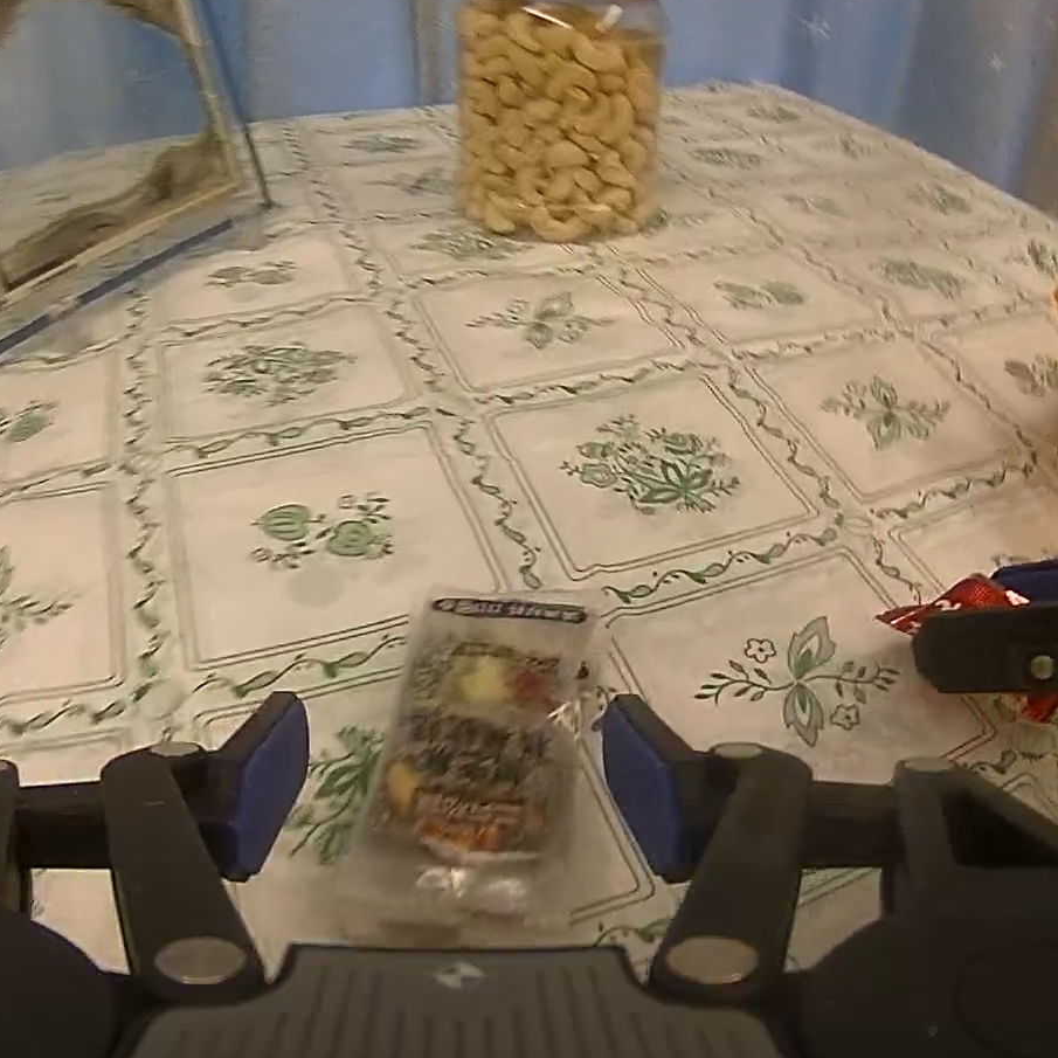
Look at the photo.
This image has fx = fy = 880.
Test: the packet at (463, 828) width greater than 20mm? Yes or no? yes
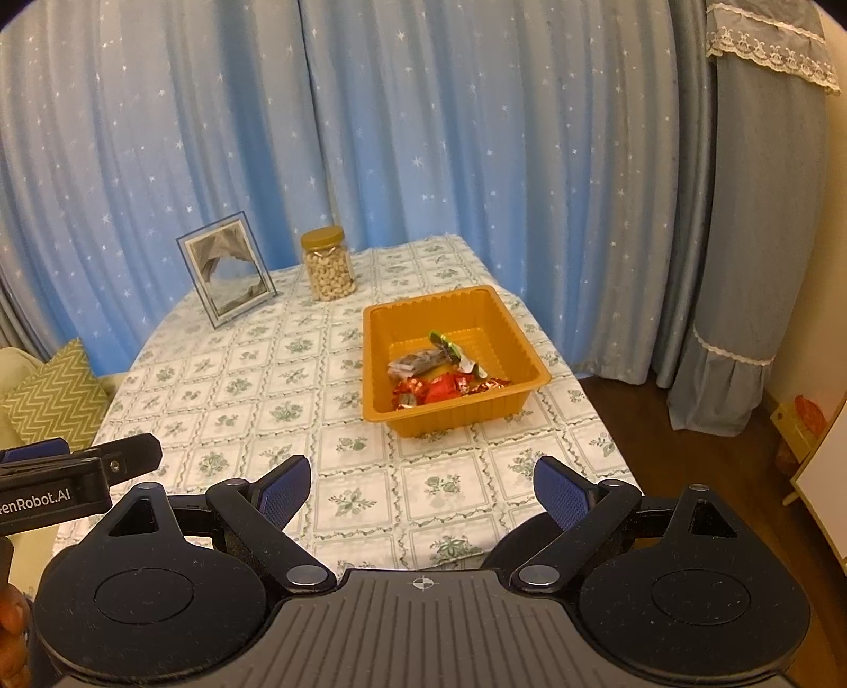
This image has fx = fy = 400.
Test: the orange plastic tray width greater than 500mm? Yes or no? no
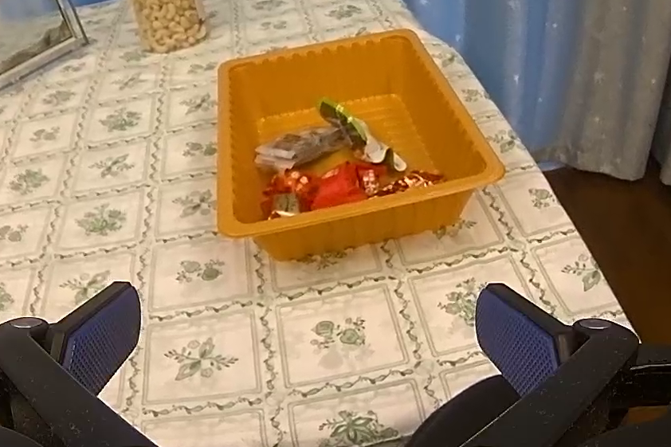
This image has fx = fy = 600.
Test: the orange tray width greater than 400mm? Yes or no? no
